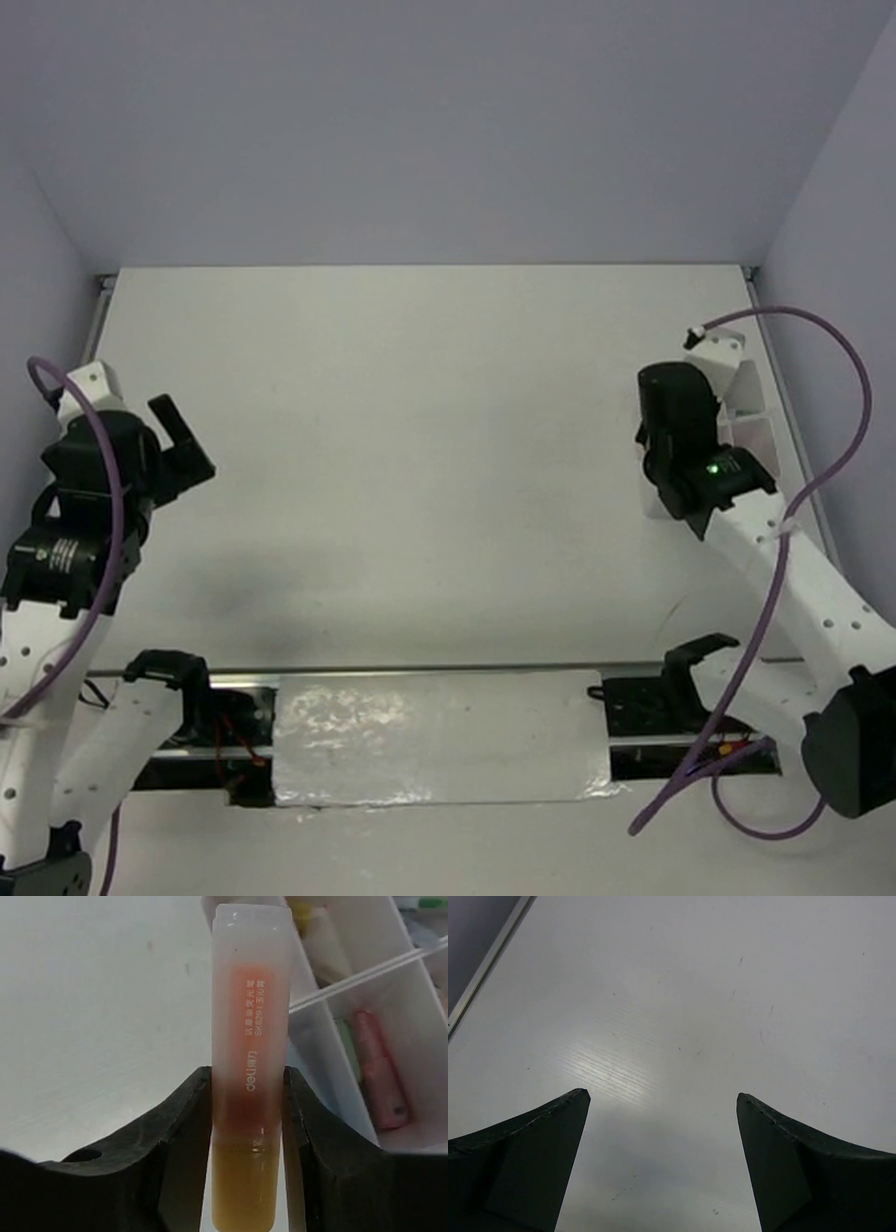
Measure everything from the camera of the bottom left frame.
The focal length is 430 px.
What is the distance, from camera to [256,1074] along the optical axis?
0.134m

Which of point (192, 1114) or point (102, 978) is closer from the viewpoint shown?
point (192, 1114)

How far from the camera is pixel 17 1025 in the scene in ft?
1.128

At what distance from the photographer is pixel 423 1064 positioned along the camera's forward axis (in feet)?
0.802

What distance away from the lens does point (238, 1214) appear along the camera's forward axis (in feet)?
0.496

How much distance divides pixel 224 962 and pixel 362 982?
0.393ft

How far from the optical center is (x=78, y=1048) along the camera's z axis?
337mm

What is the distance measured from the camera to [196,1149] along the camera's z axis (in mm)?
110

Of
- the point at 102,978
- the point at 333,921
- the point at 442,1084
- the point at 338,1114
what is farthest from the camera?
the point at 102,978

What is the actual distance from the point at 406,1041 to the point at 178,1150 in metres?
0.212

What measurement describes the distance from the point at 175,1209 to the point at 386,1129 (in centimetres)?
24.3

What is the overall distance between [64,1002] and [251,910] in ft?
0.847

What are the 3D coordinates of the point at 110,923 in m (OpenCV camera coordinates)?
(-0.092, -0.115, 0.347)

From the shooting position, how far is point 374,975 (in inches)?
8.43

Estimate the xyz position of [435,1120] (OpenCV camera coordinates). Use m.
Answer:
(0.127, 0.034, 0.249)

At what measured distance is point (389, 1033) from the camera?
28.3 centimetres

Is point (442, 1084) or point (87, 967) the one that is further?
point (87, 967)

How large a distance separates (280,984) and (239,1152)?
56mm

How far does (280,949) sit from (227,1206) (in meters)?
0.088

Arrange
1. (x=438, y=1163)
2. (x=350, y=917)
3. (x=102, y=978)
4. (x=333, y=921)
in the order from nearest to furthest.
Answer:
(x=438, y=1163) → (x=350, y=917) → (x=333, y=921) → (x=102, y=978)

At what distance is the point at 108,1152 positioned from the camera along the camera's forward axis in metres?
0.080

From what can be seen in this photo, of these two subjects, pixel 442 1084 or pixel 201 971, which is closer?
pixel 442 1084

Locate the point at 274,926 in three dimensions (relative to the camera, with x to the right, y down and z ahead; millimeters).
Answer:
(15, -40, 121)
